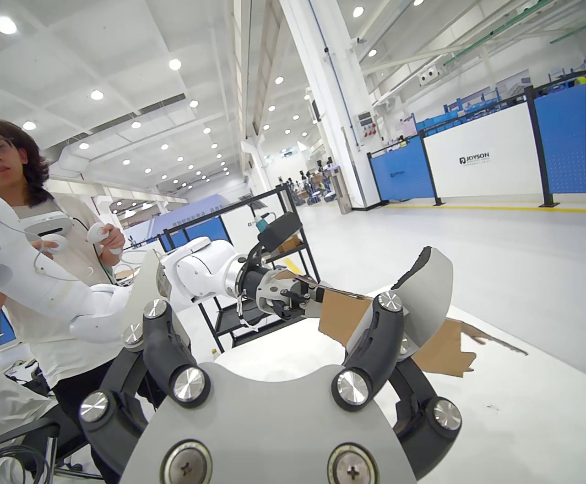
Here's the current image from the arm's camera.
The image puts the carton near x=339, y=316 at a depth of 0.9 ft.
The image puts pixel x=207, y=154 at a depth of 19.5 ft.
The image puts pixel x=477, y=217 at a depth of 8.1 ft.
The image puts pixel x=331, y=268 at a depth of 8.4 ft.
The image puts pixel x=473, y=363 at a depth of 1.1 ft.
The image puts pixel x=243, y=135 at a depth of 18.5 ft.
Of pixel x=517, y=212 and pixel x=244, y=269, the more distant from the viewpoint is pixel x=517, y=212.
The distance separating the carton near x=339, y=316 and pixel x=517, y=212 is roughly 10.4 ft.
